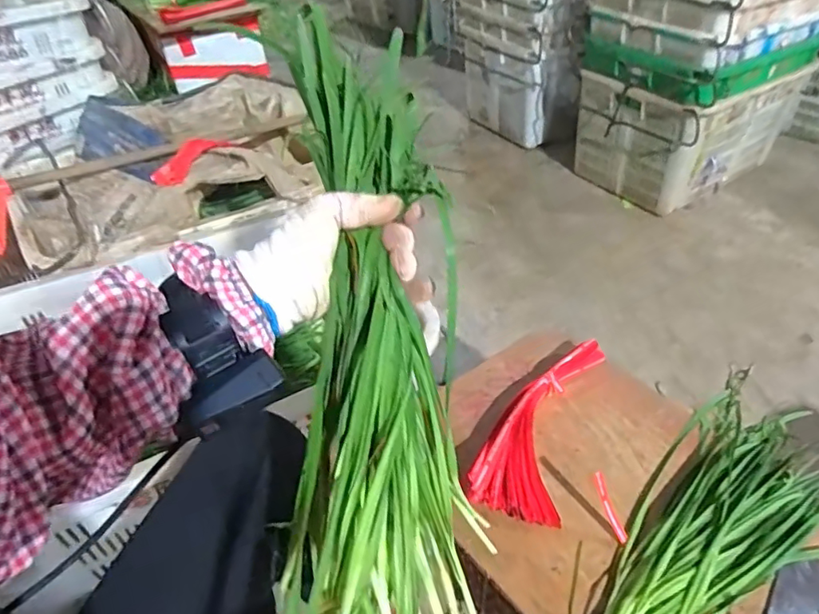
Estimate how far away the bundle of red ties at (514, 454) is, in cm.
73.8
